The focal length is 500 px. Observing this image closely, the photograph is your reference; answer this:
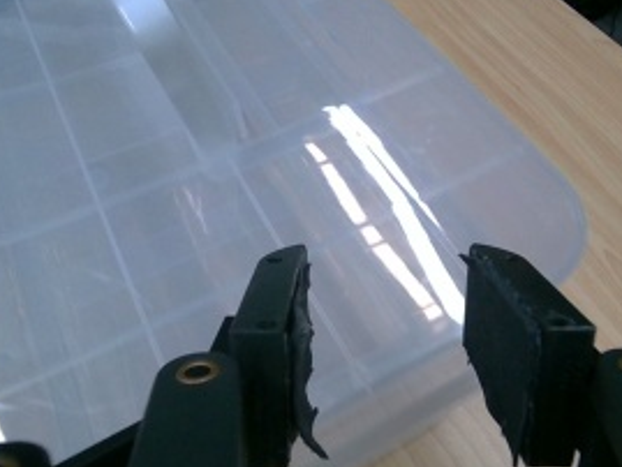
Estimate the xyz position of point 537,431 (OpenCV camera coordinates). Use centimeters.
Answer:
(3.4, 3.0, 7.2)

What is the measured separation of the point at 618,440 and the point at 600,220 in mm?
352

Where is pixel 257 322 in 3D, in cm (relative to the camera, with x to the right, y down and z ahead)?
(-0.8, 1.3, 7.6)

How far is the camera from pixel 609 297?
32.5cm

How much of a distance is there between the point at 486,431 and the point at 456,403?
23 millimetres

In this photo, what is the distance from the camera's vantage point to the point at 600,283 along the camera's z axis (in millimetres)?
331

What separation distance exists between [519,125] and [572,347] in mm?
388

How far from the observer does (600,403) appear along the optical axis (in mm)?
64

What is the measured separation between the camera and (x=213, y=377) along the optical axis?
6.8 centimetres

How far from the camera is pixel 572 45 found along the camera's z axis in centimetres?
47.0

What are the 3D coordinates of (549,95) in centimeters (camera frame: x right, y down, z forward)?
(21.1, -12.2, 43.3)

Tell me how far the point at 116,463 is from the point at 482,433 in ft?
0.867

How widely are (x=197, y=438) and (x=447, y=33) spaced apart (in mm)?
499

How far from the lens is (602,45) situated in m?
0.470

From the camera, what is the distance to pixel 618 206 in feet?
1.201

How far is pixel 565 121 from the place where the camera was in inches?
16.39

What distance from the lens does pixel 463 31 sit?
0.483 metres
